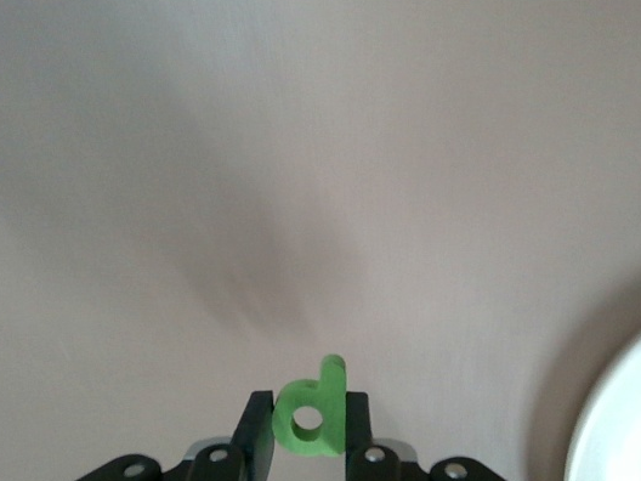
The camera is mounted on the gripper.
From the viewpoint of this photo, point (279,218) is 21.6cm away.
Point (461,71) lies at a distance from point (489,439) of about 17.5cm.
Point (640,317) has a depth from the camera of 21.9cm.
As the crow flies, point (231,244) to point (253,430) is 10.2cm.
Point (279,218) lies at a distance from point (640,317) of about 17.9cm.
